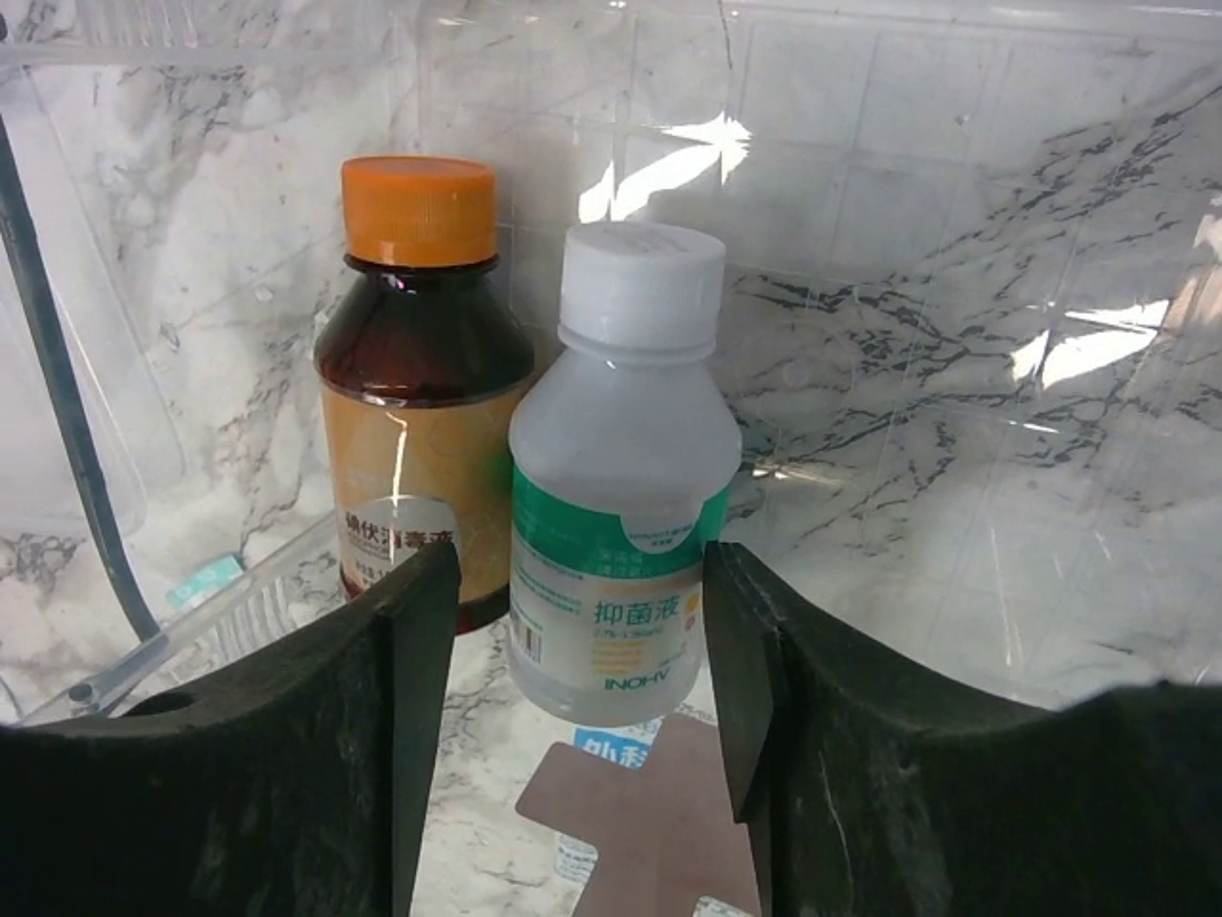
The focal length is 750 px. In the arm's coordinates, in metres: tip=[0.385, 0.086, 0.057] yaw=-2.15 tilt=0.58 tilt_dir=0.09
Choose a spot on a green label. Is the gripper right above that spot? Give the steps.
Green label: at (617, 524)
Where the gripper would land: (580, 554)
Error right in the image ≈ 0.010 m
Error up in the image ≈ 0.012 m
Image right, in the arm's axes = (cos(yaw), sin(yaw)) = (cos(-2.15), sin(-2.15)) = (-0.547, -0.837)
Image up, in the arm's axes = (-sin(yaw), cos(yaw)) = (0.837, -0.547)
Move = error right × image right + error up × image up = 0.010 × (-0.547, -0.837) + 0.012 × (0.837, -0.547) = (0.005, -0.015) m
New position = tip + move = (0.385, 0.086) + (0.005, -0.015) = (0.390, 0.071) m
Distance to move = √(0.005² + (-0.015)²) = 0.016 m
Lined up (within 0.02 m)? 0.016 < 0.02, so yes
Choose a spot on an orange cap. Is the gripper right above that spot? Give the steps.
Orange cap: at (419, 214)
Where the gripper would land: (580, 554)
Error right in the image ≈ -0.030 m
Error up in the image ≈ 0.063 m
Image right, in the arm's axes = (cos(yaw), sin(yaw)) = (cos(-2.15), sin(-2.15)) = (-0.547, -0.837)
Image up, in the arm's axes = (-sin(yaw), cos(yaw)) = (0.837, -0.547)
Move = error right × image right + error up × image up = -0.030 × (-0.547, -0.837) + 0.063 × (0.837, -0.547) = (0.069, -0.009) m
New position = tip + move = (0.385, 0.086) + (0.069, -0.009) = (0.454, 0.077) m
Distance to move = √(0.069² + (-0.009)²) = 0.070 m
Lined up (within 0.02 m)? 0.070 ≥ 0.02, so no
